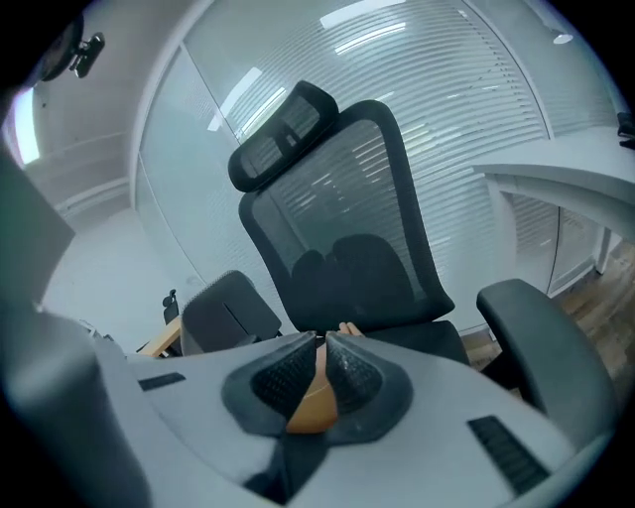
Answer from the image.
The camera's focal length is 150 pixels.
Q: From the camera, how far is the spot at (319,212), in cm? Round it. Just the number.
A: 36
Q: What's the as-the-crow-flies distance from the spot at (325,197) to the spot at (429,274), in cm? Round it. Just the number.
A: 28
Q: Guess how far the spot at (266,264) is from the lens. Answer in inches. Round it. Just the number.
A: 19
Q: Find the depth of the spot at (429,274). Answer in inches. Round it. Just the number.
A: 10
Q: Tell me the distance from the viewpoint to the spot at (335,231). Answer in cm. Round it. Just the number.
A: 35
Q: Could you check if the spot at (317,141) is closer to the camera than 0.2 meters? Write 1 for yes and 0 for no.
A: 0
